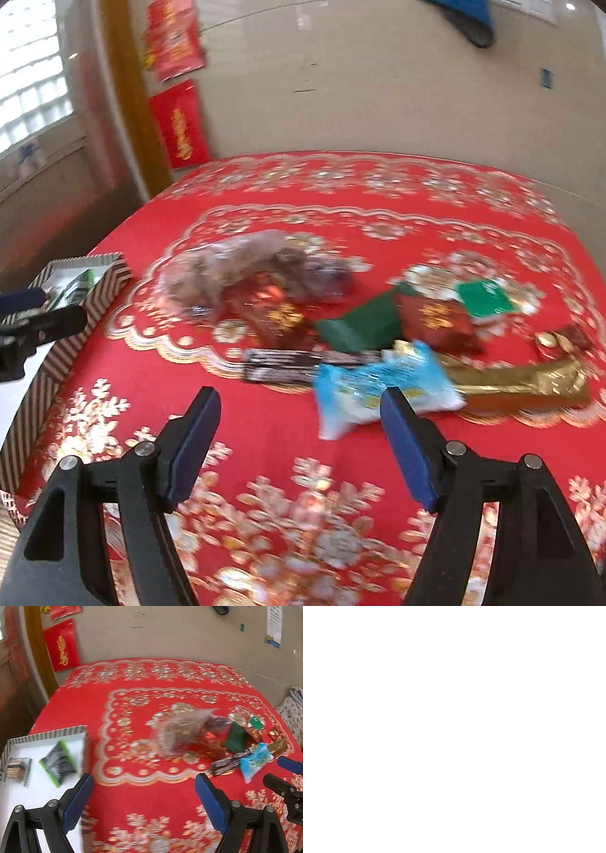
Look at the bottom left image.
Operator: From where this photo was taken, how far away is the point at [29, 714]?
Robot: The point at [29, 714] appears at a camera distance of 44.1 cm.
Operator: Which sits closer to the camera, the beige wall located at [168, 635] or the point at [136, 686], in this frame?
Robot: Of the beige wall located at [168, 635] and the point at [136, 686], the one in front from the camera's view is the point at [136, 686].
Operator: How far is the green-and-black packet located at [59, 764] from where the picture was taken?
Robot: The estimated depth of the green-and-black packet located at [59, 764] from the camera is 17.6 cm.
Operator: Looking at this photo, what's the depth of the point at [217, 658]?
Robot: Along the camera's viewing axis, the point at [217, 658] is 61.7 cm out.
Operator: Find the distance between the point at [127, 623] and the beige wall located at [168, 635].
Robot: The vector from the point at [127, 623] to the beige wall located at [168, 635] has a length of 19.2 cm.
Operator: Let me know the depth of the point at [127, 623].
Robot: Seen from the camera, the point at [127, 623] lies at a depth of 46.7 cm.
